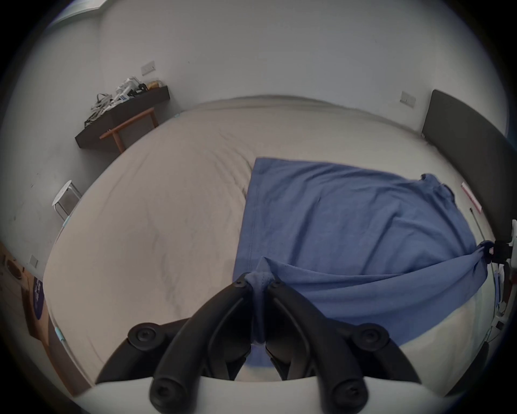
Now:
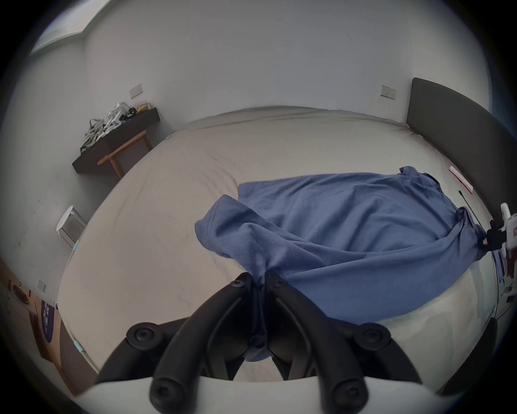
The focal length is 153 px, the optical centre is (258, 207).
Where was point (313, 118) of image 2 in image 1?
[331, 112]
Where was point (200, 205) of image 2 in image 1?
[205, 186]
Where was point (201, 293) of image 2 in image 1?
[197, 293]
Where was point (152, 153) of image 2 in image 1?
[157, 130]
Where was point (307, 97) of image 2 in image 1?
[325, 91]
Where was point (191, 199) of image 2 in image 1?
[195, 178]
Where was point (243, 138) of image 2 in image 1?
[257, 122]
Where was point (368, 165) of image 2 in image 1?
[389, 166]
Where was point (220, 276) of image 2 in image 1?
[224, 274]
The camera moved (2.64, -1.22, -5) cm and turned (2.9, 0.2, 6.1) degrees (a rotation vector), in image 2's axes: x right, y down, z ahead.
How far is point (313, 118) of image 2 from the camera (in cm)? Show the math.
Same point in image 1: (331, 112)
Lens distortion: too large to triangulate
Depth by eye ≈ 76.4 cm
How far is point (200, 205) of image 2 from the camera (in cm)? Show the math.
Same point in image 1: (205, 186)
Lens distortion: small
With the camera's turn undone = (205, 186) rotated by (-2.9, -0.2, -6.1) degrees = (203, 200)
Disparity in y = 200 - 205 = -5 px, too small to triangulate
Depth by eye ≈ 34.7 cm
